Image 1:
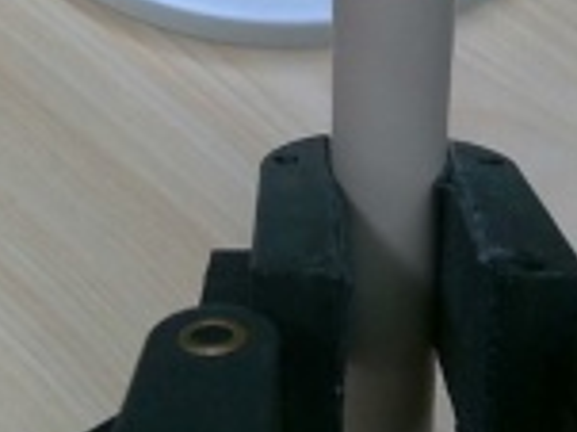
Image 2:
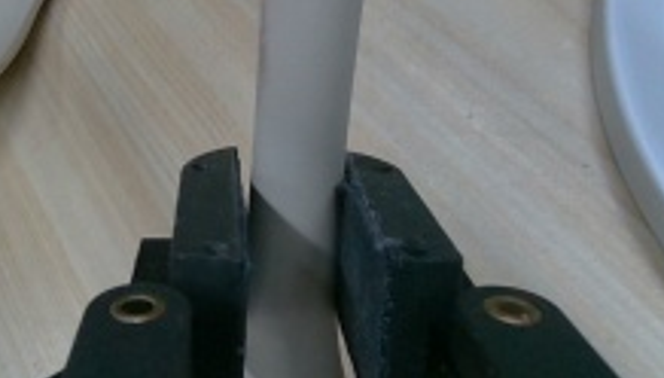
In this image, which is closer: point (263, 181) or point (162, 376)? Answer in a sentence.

Looking at point (263, 181) and point (162, 376), what sits nearer the lens is point (162, 376).

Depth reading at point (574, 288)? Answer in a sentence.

Measured from the camera, point (574, 288) is 15.2 centimeters away.

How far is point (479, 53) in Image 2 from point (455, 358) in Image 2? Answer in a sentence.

The real-world distance between point (479, 53) in Image 2 and point (455, 358) in Image 2 is approximately 11.8 centimeters.

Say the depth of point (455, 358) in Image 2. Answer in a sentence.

From where the picture was taken, point (455, 358) in Image 2 is about 7.4 centimeters away.

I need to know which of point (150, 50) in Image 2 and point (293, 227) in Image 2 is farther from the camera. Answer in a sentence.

Of point (150, 50) in Image 2 and point (293, 227) in Image 2, the one with the larger depth is point (150, 50) in Image 2.

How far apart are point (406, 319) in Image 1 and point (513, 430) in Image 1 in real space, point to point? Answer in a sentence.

Point (406, 319) in Image 1 and point (513, 430) in Image 1 sit about 2.0 centimeters from each other.

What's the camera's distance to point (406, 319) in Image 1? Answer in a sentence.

The z-distance from the camera to point (406, 319) in Image 1 is 9.4 centimeters.

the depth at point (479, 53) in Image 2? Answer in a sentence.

In camera coordinates, point (479, 53) in Image 2 has a depth of 17.7 centimeters.

